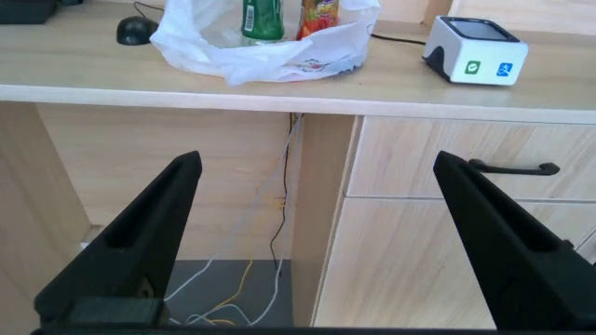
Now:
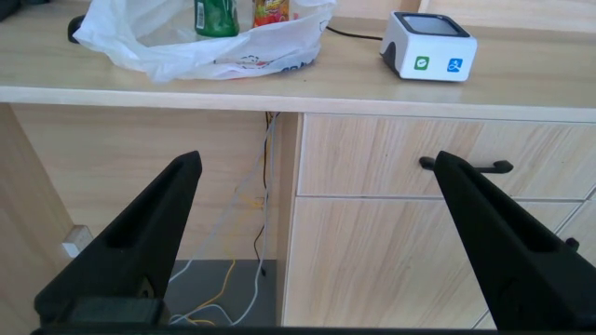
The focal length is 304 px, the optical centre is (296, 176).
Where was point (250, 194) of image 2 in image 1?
[271, 194]
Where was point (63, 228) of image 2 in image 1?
[82, 228]
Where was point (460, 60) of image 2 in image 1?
[510, 65]
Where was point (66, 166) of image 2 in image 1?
[88, 166]
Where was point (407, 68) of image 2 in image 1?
[458, 72]
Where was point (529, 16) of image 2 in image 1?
[554, 19]
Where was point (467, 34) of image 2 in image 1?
[517, 39]
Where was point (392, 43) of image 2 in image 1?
[439, 47]
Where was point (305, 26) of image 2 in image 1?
[357, 30]
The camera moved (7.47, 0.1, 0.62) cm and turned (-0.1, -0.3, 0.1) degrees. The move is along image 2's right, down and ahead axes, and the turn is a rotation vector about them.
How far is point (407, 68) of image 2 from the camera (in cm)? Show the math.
Same point in image 1: (458, 72)
Lens distortion: small
With the camera's turn undone = (458, 72) rotated by (0.1, 0.3, -0.1) degrees = (460, 71)
Shift in x = 460 - 407 = 53 px
Pixels from centre = 460 - 296 = 164 px
Depth = (focal length · move right - pixels from centre · move ahead) / shift = (304 · 7.47 - 164 · 0.62) / 53 = (2270.88 - 101.68) / 53 = 2169.2 / 53 = 40.9 cm
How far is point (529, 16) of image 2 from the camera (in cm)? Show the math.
Same point in image 1: (554, 19)
Lens distortion: small
With the camera's turn undone = (554, 19) rotated by (0.1, 0.3, -0.1) degrees = (557, 17)
Shift in x = 557 - 529 = 28 px
Pixels from centre = 557 - 296 = 261 px
Depth = (focal length · move right - pixels from centre · move ahead) / shift = (304 · 7.47 - 261 · 0.62) / 28 = (2270.88 - 161.82) / 28 = 2109.06 / 28 = 75.3 cm
